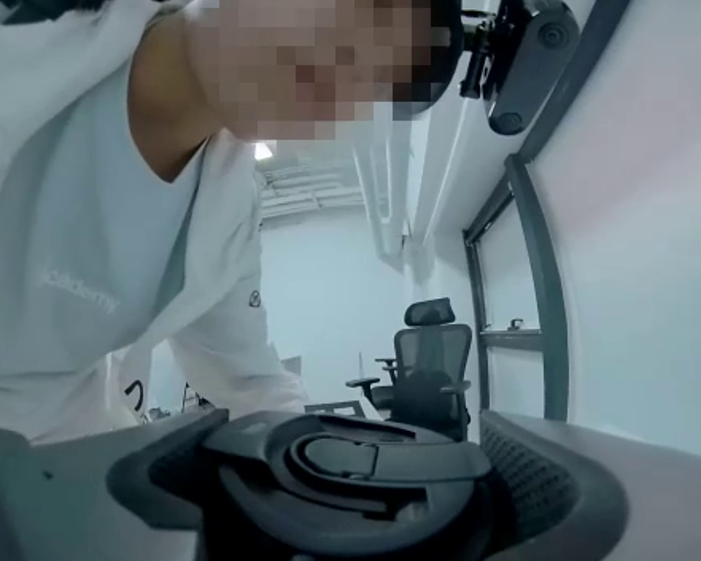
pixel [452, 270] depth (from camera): 1.88 m
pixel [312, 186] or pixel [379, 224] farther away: pixel [312, 186]
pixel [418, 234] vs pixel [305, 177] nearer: pixel [418, 234]
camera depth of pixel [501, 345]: 1.37 m
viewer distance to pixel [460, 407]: 0.94 m
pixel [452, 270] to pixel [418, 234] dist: 0.68 m
